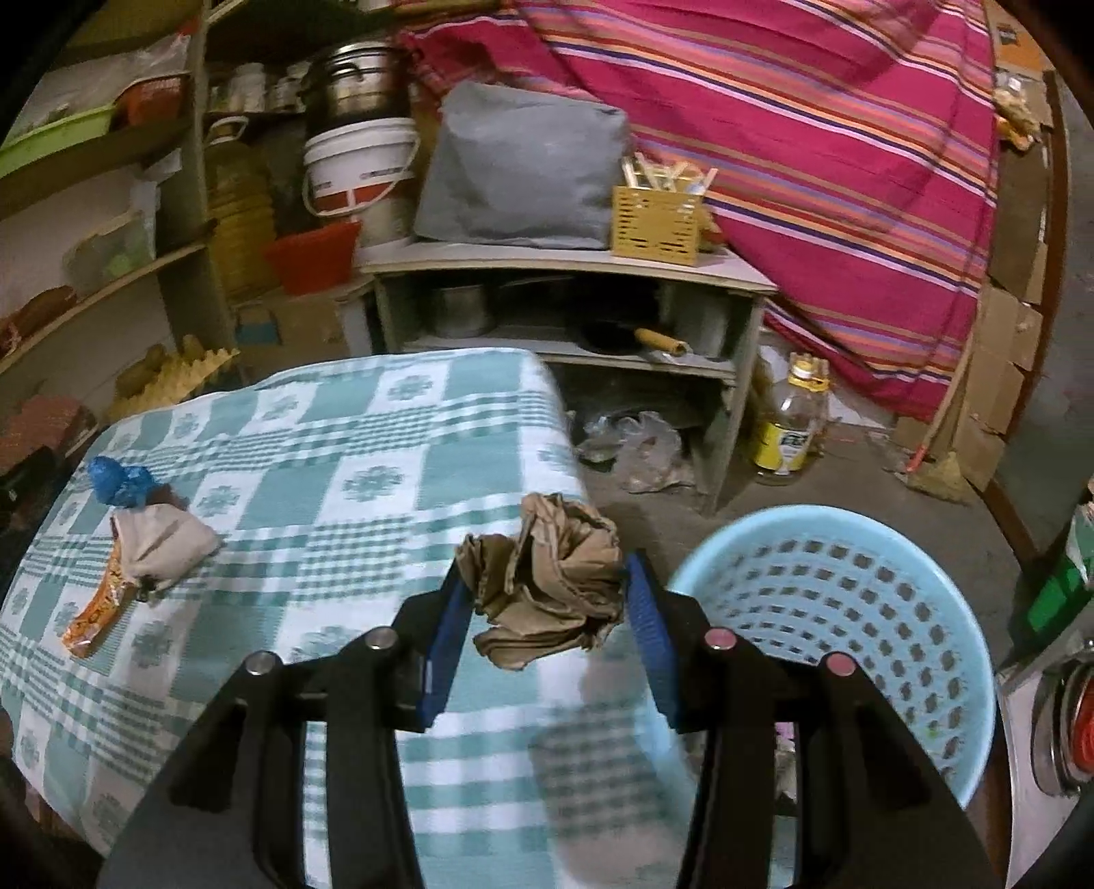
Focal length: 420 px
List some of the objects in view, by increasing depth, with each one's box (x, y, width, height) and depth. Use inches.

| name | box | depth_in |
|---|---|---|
| yellow plastic basket | [611, 186, 91, 80] | 25.0 |
| plastic oil bottle | [204, 116, 73, 184] | 25.7 |
| gray fabric bag | [414, 81, 215, 168] | 25.9 |
| red plastic basin | [264, 220, 97, 75] | 27.4 |
| white plastic bucket | [303, 118, 117, 147] | 29.3 |
| plastic oil bottle | [752, 353, 77, 132] | 36.3 |

